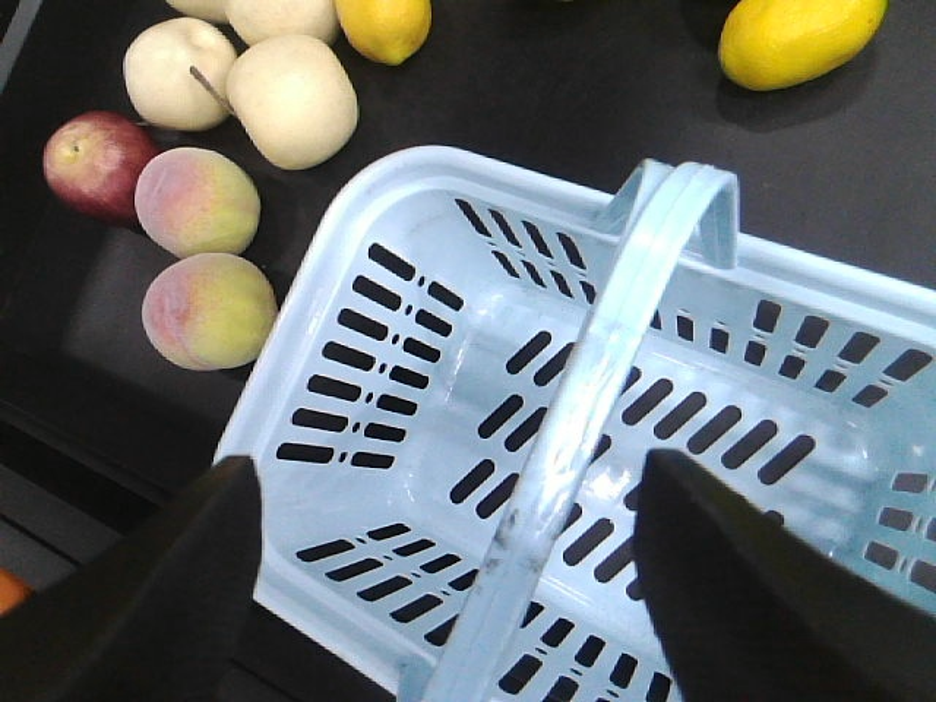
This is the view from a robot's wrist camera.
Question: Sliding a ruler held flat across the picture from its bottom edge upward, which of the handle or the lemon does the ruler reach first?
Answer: The handle

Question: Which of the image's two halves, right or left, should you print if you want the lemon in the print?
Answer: Right

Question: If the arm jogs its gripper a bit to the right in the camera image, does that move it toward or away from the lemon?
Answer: Toward

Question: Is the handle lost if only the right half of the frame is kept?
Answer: No

